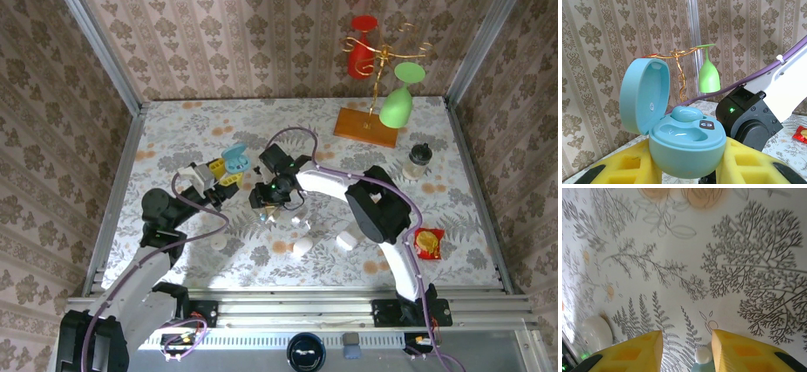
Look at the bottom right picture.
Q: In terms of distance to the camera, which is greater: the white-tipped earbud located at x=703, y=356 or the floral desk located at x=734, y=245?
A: the white-tipped earbud
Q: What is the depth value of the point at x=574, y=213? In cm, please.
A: ~17.9 cm
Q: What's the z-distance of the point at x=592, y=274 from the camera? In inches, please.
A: ~7.3 in
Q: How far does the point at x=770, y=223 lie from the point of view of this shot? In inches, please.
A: ~2.9 in
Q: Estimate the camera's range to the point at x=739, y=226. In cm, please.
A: ~8.2 cm
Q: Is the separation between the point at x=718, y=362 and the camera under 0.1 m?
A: yes
